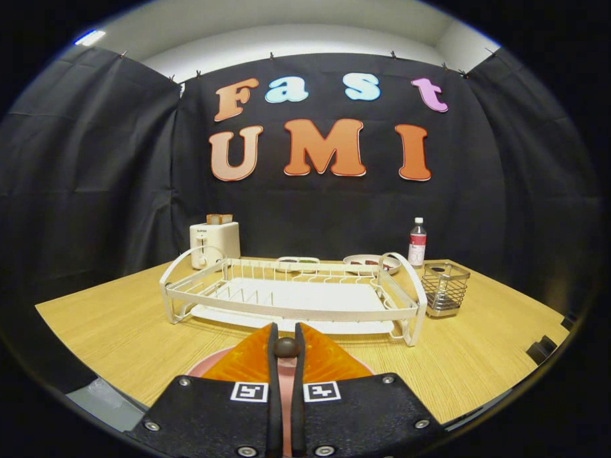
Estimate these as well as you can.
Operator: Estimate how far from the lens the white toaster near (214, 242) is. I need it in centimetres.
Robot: 57.9 centimeters
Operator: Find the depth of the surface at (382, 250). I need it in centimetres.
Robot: 85.3 centimeters
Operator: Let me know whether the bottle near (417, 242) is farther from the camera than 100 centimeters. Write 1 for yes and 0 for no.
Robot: 0
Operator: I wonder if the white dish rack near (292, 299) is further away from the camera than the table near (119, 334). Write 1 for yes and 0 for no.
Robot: 1
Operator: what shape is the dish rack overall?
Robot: It's roughly rectangular, with curved arched handles at the ends.
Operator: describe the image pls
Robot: A gripper faces a wooden table with a white dish rack, a toaster, a bottle and a mesh basket, in front of a black curtain with letters spelling "Fast UMI".
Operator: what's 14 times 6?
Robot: 84
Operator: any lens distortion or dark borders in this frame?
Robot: Yes, fisheye distortion with dark corners
